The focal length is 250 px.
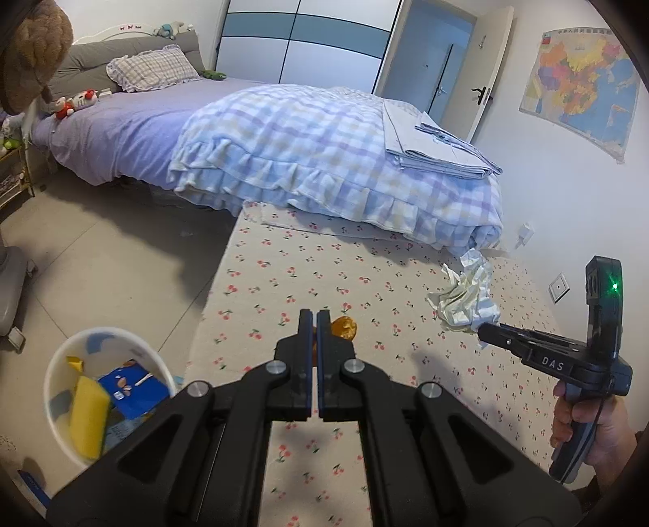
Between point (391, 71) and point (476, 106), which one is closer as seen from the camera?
point (476, 106)

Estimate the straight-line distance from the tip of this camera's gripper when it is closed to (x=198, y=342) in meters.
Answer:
0.176

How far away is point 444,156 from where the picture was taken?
389mm

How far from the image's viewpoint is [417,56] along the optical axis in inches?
104.70

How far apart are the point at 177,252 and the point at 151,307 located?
21.9cm

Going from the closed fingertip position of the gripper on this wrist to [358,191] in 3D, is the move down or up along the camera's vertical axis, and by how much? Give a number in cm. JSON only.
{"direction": "up", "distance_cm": 14.0}

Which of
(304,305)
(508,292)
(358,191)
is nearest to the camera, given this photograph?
(304,305)

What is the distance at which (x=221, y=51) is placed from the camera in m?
1.830

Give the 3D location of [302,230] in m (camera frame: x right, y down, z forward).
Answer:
(-0.020, -0.041, 0.419)

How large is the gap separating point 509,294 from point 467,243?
0.187 metres

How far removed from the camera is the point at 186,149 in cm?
43.1

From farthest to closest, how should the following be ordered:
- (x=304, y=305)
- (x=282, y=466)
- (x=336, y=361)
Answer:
(x=304, y=305)
(x=282, y=466)
(x=336, y=361)

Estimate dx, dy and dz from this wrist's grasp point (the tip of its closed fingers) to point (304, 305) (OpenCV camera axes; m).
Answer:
(-0.012, 0.028, 0.183)

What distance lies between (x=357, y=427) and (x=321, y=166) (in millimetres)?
388

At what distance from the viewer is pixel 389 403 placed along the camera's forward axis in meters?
0.060

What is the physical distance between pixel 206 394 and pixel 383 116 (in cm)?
58.6

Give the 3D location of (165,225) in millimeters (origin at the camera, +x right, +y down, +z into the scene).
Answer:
(-535, -107, 782)

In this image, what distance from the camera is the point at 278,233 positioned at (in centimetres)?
40.1

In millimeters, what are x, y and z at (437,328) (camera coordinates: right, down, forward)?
(185, 110, 334)

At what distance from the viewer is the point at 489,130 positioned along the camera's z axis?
147.9cm

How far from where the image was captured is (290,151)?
419mm

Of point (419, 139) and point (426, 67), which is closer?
point (419, 139)

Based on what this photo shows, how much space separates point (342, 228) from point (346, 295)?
144mm

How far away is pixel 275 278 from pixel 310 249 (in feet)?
0.278

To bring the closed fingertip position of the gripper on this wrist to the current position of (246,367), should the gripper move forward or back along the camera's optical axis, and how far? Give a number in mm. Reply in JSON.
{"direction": "forward", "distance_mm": 104}

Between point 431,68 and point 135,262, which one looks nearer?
point 135,262

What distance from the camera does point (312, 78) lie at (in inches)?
74.20
